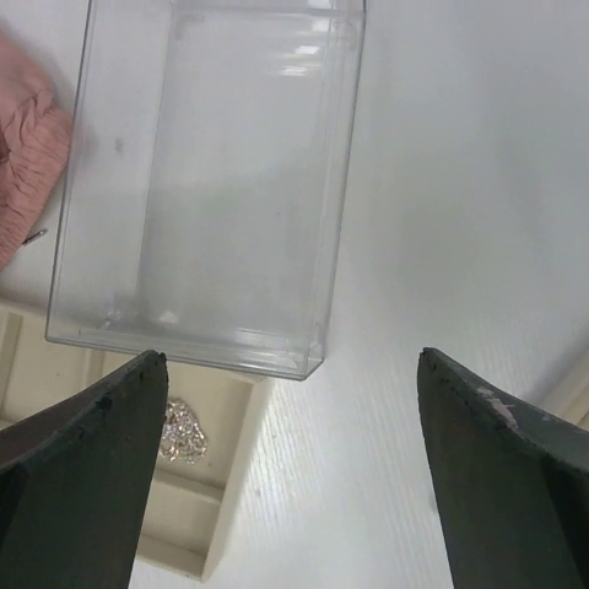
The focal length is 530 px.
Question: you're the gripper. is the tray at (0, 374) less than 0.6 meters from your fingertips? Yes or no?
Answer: yes

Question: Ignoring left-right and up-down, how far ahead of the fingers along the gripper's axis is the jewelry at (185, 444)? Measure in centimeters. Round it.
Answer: 7

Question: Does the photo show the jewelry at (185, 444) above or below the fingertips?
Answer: below

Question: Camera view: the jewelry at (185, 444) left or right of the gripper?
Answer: left

